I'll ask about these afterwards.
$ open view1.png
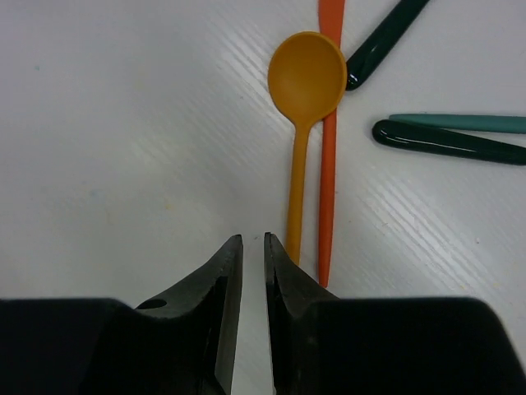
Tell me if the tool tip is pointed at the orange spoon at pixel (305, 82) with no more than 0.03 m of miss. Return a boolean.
False
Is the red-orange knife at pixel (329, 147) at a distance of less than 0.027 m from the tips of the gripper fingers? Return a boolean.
False
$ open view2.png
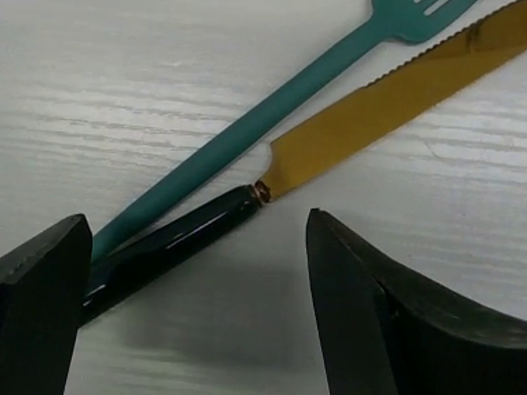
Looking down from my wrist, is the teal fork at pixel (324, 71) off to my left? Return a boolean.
False
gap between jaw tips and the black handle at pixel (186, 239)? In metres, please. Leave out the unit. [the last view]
0.009
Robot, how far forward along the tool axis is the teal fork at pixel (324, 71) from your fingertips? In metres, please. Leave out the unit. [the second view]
0.038
